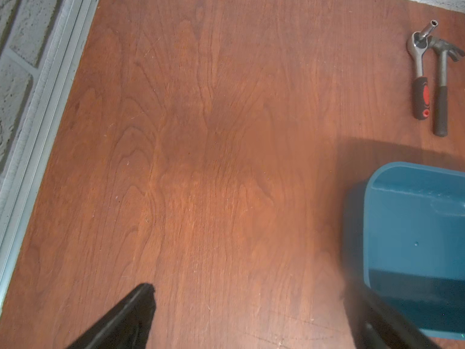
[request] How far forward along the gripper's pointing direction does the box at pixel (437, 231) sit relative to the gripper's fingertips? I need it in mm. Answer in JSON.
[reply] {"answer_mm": 161}
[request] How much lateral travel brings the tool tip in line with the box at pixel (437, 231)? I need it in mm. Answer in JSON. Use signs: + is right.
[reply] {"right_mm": 265}
